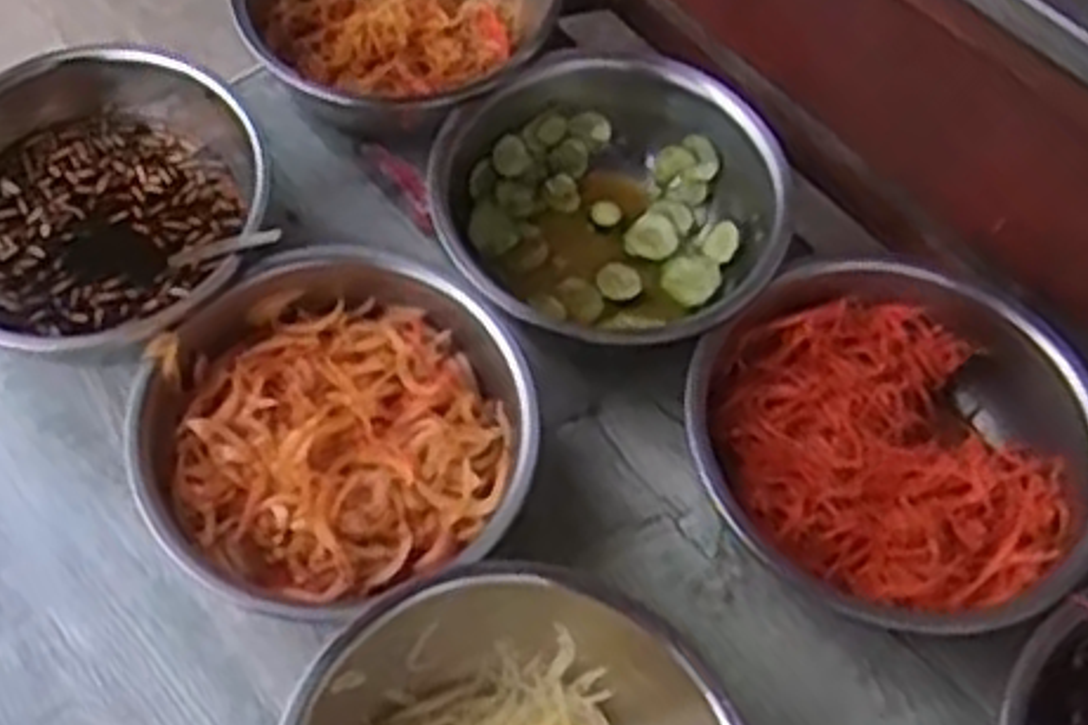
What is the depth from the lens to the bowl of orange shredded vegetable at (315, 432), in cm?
72.9
